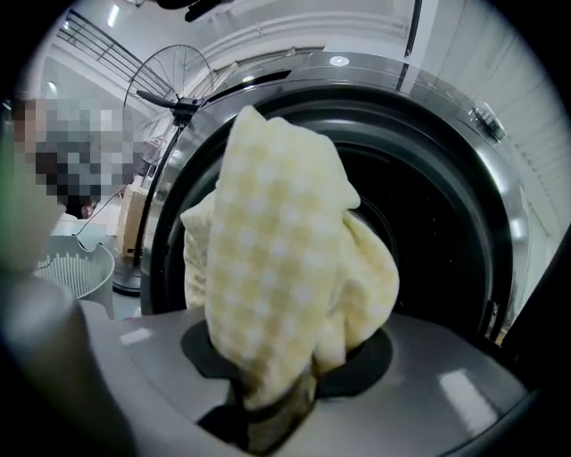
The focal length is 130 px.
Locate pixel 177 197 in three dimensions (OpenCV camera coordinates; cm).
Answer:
(-15.4, -4.5, 16.3)

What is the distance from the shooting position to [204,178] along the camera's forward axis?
0.156 metres

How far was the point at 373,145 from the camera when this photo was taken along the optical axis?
0.102 m

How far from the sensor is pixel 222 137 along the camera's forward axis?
141mm

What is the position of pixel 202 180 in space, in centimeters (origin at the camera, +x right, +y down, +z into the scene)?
(-11.0, -6.3, 15.7)

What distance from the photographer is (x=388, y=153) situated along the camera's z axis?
0.326ft

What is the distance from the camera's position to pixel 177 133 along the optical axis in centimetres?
55.3

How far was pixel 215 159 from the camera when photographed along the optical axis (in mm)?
150

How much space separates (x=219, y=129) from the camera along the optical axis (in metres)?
0.139

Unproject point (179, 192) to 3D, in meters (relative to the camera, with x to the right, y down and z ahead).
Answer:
(-0.151, -0.052, 0.162)

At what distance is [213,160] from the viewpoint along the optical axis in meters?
0.150

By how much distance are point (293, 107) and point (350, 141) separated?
75mm

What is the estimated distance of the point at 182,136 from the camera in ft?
1.974
